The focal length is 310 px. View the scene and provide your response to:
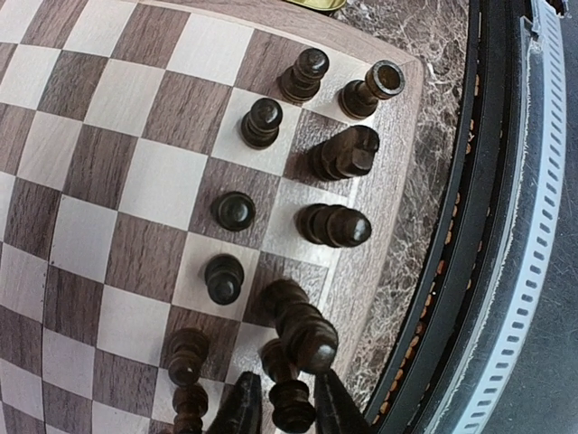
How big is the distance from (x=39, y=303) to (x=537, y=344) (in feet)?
1.11

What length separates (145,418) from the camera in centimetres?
11.5

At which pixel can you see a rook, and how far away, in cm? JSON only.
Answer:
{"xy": [372, 86], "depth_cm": 10.0}

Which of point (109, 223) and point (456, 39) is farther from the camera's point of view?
point (456, 39)

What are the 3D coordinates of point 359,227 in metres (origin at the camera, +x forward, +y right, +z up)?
(0.085, 0.022, -0.003)

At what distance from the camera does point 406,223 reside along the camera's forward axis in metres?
0.16

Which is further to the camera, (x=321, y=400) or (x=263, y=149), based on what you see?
(x=263, y=149)

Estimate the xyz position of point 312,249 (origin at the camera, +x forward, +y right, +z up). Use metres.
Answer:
(0.126, 0.012, -0.013)

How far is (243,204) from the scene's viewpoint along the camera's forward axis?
3.76 inches

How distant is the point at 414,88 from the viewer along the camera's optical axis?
13.2 cm

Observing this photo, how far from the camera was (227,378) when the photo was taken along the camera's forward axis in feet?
0.40

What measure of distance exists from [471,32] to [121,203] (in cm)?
24.5

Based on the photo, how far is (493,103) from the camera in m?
0.17

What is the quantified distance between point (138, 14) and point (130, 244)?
4.02 inches

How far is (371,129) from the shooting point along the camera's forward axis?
0.09 meters

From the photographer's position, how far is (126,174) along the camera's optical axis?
11.2cm

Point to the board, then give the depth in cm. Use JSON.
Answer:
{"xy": [136, 190], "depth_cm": 11.3}

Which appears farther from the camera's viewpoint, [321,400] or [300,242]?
[300,242]

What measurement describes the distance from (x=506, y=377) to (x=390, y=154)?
8.08 inches
